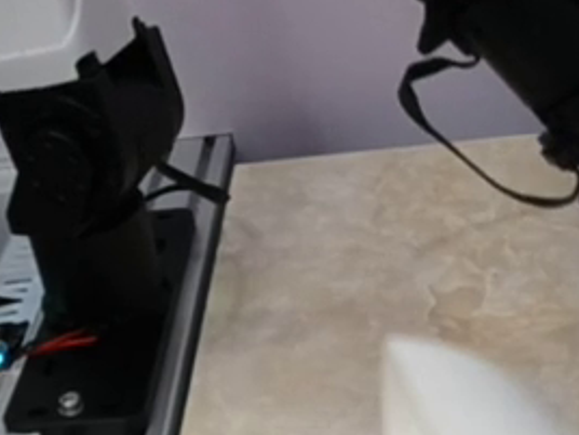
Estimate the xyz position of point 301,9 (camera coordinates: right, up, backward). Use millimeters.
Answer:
(8, 138, -726)

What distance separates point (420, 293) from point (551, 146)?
159mm

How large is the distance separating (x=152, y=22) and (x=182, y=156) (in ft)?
0.307

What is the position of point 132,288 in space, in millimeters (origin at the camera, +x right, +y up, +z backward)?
(-79, -36, -553)

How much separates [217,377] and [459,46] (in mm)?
206

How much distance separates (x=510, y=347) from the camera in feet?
1.688

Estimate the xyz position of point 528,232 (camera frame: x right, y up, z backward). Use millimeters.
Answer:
(132, -8, -602)

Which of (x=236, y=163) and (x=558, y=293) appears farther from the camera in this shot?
(x=236, y=163)

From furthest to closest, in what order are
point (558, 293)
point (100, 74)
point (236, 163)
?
1. point (236, 163)
2. point (558, 293)
3. point (100, 74)

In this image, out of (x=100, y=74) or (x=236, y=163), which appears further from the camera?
(x=236, y=163)

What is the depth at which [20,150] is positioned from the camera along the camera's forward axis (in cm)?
49.7

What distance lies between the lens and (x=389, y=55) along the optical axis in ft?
2.422

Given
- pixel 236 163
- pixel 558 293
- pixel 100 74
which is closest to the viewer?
pixel 100 74

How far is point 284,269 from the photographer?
603mm

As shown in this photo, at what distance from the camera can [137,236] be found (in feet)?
1.798

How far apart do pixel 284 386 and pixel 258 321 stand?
0.059 m

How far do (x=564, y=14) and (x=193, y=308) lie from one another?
0.269 meters

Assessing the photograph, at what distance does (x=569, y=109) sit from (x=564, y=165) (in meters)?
0.031

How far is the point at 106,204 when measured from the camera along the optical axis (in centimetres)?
51.3

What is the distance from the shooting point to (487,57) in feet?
1.345

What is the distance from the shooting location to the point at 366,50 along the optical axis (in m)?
0.737

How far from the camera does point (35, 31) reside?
46.8 centimetres
